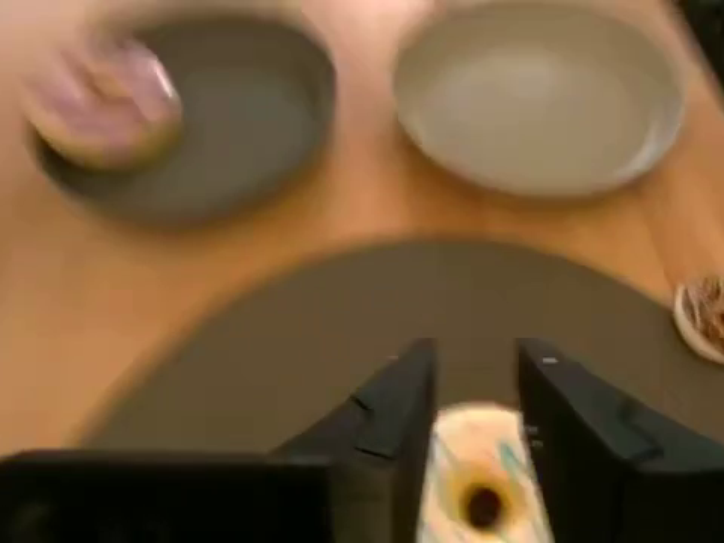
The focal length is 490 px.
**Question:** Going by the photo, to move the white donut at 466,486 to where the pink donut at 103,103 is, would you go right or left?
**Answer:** Left

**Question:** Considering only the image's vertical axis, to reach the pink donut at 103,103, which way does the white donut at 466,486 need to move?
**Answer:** Up

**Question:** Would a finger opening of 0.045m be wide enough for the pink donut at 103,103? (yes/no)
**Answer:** No

